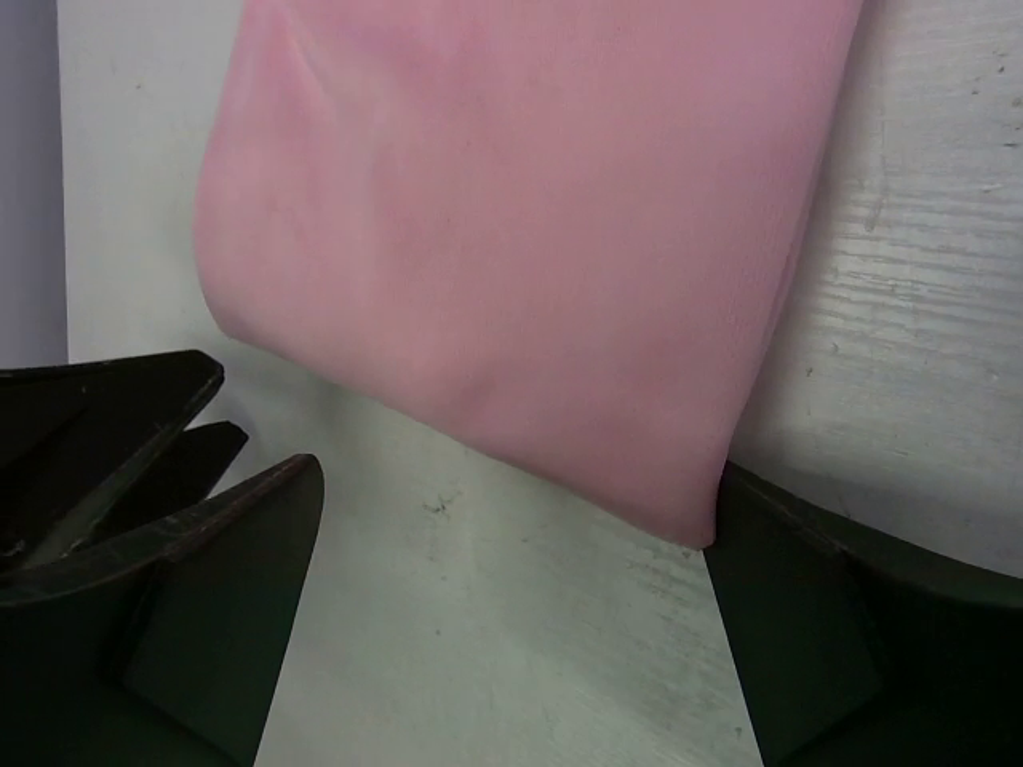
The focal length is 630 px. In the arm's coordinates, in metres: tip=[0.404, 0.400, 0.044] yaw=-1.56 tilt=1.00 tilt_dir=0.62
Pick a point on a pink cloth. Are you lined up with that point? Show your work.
Pink cloth: pixel (528, 240)
Spot straight below the gripper: (522, 454)
Offset right in the image ≈ 0.001 m
Offset up in the image ≈ 0.052 m
Image right, in the arm's axes = (cos(yaw), sin(yaw)) = (cos(-1.56), sin(-1.56)) = (0.011, -1.000)
Image up, in the arm's axes = (-sin(yaw), cos(yaw)) = (1.000, 0.011)
Move = offset right × image right + offset up × image up = 0.001 × (0.011, -1.000) + 0.052 × (1.000, 0.011) = (0.052, 0.000) m
Goal = tip + move = (0.404, 0.400) + (0.052, 0.000) = (0.456, 0.400) m
Length of the move = √(0.052² + 0.000²) = 0.052 m
Lined up (within 0.02 m)? 0.052 ≥ 0.02, so no
